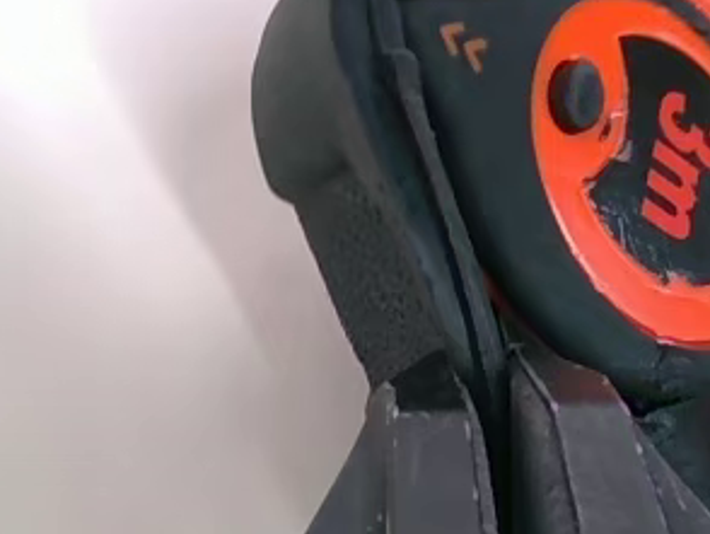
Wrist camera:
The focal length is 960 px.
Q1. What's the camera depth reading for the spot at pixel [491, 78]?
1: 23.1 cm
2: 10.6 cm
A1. 2

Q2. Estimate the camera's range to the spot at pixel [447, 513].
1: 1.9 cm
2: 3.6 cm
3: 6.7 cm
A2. 3

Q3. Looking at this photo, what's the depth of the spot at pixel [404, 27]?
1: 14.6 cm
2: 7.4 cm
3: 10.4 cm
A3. 3

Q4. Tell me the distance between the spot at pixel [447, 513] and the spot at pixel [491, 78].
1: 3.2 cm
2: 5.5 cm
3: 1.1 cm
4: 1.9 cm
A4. 2

